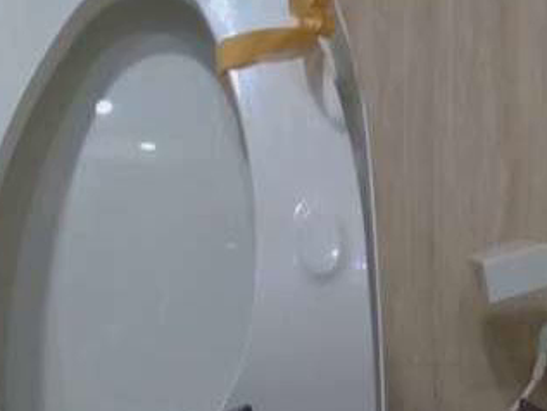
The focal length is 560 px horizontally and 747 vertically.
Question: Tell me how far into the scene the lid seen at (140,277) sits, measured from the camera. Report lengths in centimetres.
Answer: 48.1

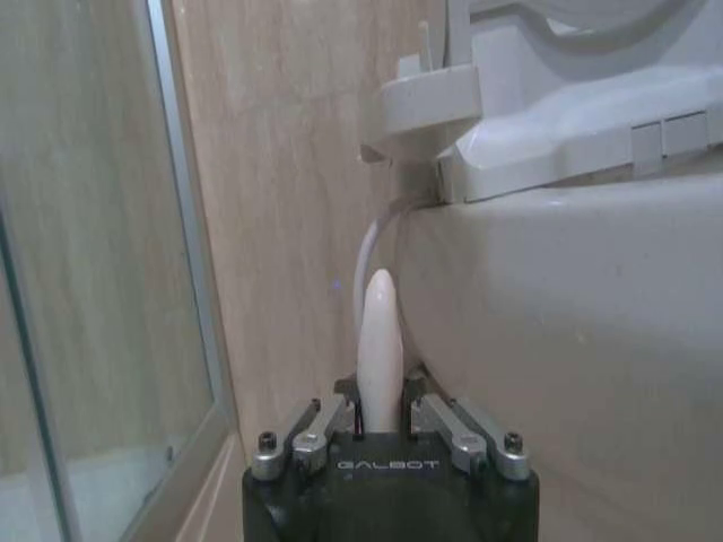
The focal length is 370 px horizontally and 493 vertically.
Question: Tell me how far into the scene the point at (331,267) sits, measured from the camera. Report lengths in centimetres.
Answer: 66.4

